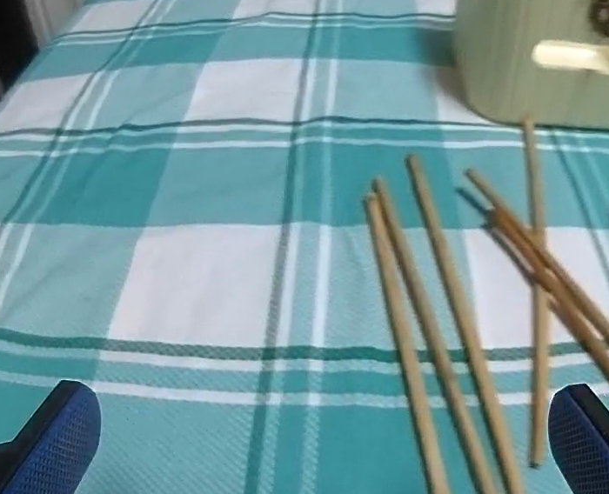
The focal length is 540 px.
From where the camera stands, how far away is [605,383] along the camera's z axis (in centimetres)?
21.0

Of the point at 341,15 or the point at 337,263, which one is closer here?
the point at 337,263

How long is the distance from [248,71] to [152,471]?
0.990 feet

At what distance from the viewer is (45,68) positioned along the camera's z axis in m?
0.432

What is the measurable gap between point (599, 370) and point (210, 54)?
0.365 metres

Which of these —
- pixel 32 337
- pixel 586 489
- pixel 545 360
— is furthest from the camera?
pixel 32 337

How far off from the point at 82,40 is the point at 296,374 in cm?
41.1

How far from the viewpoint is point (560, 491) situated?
0.181 meters

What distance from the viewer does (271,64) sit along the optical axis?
403mm

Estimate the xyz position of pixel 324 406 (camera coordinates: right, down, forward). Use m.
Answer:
(0.008, 0.066, 0.216)

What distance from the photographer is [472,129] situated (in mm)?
339

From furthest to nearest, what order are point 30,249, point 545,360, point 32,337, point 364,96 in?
1. point 364,96
2. point 30,249
3. point 32,337
4. point 545,360

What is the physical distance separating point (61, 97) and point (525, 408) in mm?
394

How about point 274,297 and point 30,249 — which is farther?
point 30,249

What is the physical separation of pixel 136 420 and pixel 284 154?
18.3cm

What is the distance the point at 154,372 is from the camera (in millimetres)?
231

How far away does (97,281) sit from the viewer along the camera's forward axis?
267 millimetres

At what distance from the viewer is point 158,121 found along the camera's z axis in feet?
1.183

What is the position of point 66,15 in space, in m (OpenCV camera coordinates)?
(-0.397, -0.381, 0.769)

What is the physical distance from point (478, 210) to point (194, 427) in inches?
7.41

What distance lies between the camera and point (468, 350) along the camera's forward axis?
0.228 metres

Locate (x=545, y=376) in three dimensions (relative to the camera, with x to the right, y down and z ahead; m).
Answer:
(0.105, 0.057, 0.213)

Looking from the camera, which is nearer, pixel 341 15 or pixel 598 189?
pixel 598 189
